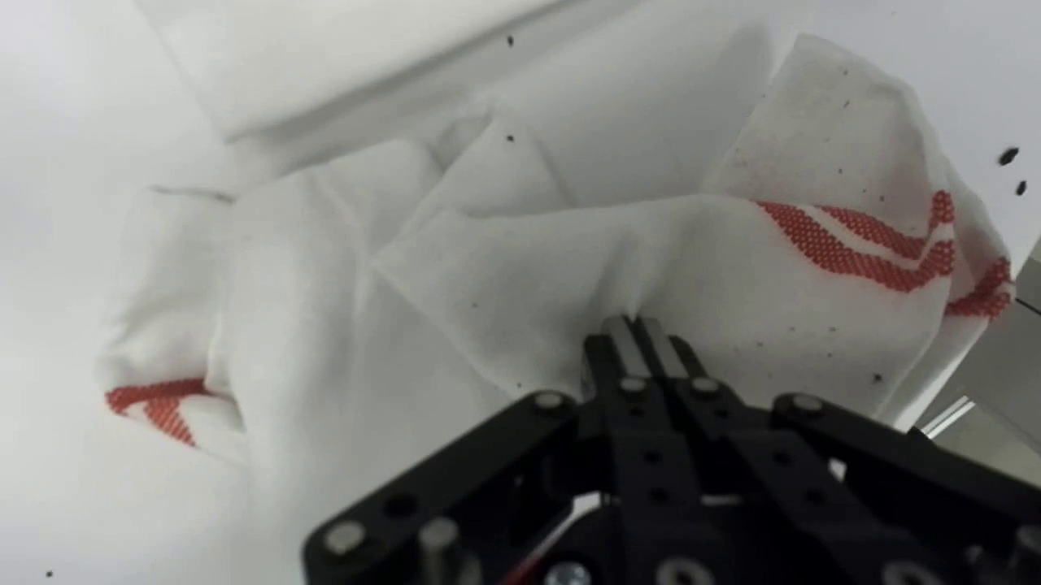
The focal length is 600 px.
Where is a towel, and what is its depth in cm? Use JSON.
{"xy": [348, 307], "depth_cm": 17.2}
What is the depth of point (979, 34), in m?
0.195
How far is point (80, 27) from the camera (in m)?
0.147
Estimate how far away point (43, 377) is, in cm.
19.2
